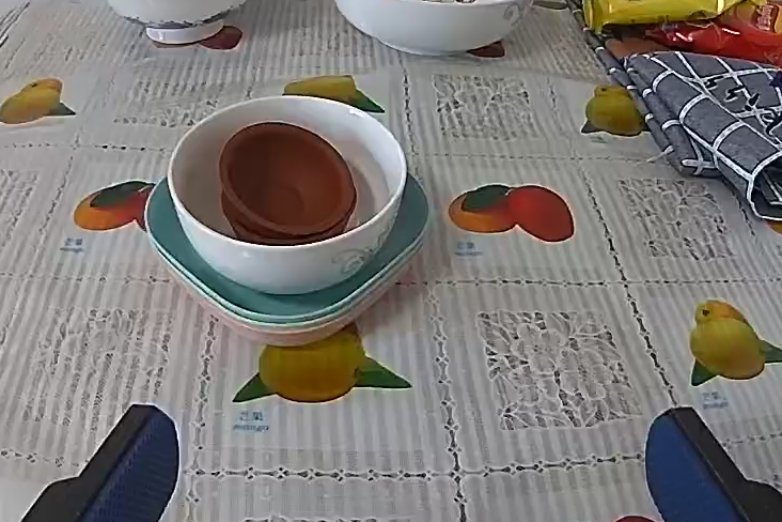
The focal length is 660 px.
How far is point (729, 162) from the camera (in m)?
0.432
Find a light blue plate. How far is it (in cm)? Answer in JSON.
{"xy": [290, 311], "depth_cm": 30.6}
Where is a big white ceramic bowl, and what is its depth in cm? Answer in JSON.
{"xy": [355, 133], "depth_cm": 36.5}
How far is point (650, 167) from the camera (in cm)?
48.2
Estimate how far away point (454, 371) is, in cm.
33.8
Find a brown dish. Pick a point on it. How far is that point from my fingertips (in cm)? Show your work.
Where the fingertips would meet: at (411, 409), depth ≈ 13.1 cm
Brown dish: at (290, 190), depth ≈ 34.2 cm
Forward = object depth − fingertip depth = 34.2 − 13.1 = 21.1 cm
Right of the fingertips ≈ -6.4 cm
Down from the fingertips ≈ -6.0 cm
Total distance = √(forward² + right² + down²) = √(21.1² + (-6.4)² + (-6.0)²) = 22.9 cm
